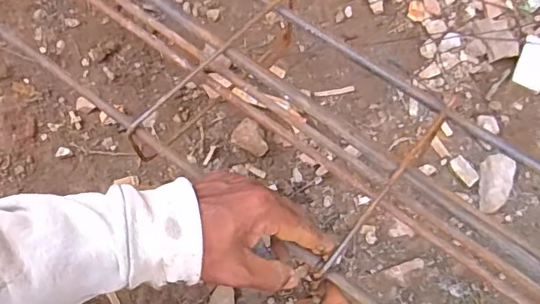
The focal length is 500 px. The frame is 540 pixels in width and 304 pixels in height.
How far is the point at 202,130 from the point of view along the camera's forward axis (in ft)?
2.06

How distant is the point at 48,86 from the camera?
0.63 m

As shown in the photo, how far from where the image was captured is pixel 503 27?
0.69m

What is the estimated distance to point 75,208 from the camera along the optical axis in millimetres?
320

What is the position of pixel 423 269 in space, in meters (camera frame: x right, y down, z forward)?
(0.177, 0.137, 0.585)

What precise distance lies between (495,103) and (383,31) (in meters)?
0.17

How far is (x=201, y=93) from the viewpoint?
64.6cm

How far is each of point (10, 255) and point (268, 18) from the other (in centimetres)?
48.6

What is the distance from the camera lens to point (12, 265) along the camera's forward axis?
29.2 centimetres

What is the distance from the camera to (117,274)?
13.08 inches

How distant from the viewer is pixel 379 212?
1.980 feet

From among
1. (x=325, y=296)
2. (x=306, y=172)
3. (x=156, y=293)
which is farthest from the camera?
(x=306, y=172)

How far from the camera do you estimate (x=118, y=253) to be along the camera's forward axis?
1.017 feet

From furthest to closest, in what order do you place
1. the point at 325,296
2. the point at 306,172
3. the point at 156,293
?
the point at 306,172, the point at 156,293, the point at 325,296

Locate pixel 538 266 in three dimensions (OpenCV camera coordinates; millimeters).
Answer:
(203, 88, 390)

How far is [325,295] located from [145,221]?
170mm

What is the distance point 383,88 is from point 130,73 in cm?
32.8

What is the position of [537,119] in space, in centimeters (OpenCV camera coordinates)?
(33.5, -3.9, 66.5)

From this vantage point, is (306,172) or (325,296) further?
(306,172)

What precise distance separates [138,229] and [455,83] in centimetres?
49.9

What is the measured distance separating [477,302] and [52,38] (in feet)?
2.02

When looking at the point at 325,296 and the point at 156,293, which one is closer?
the point at 325,296

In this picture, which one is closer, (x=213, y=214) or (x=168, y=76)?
(x=213, y=214)
